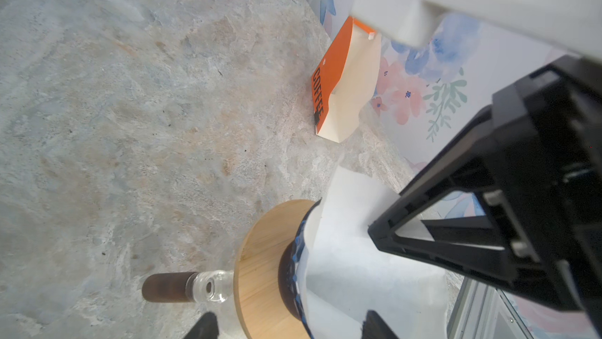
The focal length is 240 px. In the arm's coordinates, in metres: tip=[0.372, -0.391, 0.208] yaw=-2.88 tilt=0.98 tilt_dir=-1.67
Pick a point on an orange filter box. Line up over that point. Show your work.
Orange filter box: at (347, 71)
Where the gripper would land: (237, 317)
Error right in the image: about 0.145 m
Error up in the image: about 0.297 m
Image right, in the arm's axes = (cos(yaw), sin(yaw)) = (cos(-2.88), sin(-2.88)) = (-0.966, -0.259)
Image up, in the arm's axes = (-sin(yaw), cos(yaw)) = (0.259, -0.966)
Move = error right * image right + error up * image up = 0.145 * (-0.966, -0.259) + 0.297 * (0.259, -0.966) = (-0.063, -0.324) m
Goal = tip + move = (0.372, -0.391) + (-0.063, -0.324) = (0.309, -0.715) m
Length of the move = sqrt((-0.063)^2 + (-0.324)^2) = 0.330 m
Lined up before moving (within 0.02 m)? 0.330 >= 0.02, so no
